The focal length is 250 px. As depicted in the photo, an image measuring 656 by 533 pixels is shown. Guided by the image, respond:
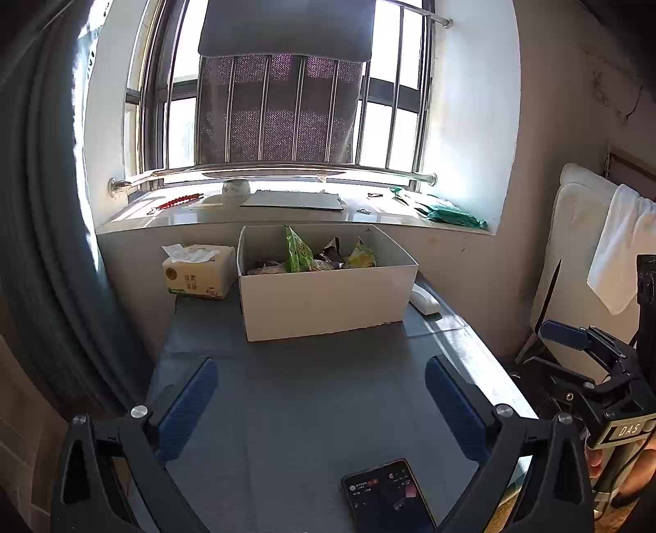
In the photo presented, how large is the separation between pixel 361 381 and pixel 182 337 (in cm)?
29.3

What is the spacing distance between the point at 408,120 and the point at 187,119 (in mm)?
932

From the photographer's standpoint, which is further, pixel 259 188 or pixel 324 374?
pixel 259 188

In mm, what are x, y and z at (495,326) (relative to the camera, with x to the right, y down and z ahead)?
(763, 186, 923)

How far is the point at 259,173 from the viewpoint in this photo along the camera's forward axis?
2.899 ft

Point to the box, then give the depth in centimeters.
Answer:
(328,304), 38.1 centimeters

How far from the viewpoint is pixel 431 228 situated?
62.3 cm

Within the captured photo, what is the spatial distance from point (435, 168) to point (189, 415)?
1191 mm

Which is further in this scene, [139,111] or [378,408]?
[139,111]

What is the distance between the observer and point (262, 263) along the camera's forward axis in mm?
503

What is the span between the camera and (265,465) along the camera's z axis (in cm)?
21.7

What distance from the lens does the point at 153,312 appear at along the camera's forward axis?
582mm

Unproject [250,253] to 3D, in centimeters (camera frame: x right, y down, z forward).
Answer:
(-15.3, -6.4, 51.4)

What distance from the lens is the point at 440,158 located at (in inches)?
36.11

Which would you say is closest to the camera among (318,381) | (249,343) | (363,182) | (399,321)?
(318,381)

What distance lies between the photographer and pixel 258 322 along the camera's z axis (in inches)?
14.39

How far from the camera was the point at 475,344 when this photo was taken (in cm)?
41.1

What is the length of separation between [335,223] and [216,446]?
0.489 m
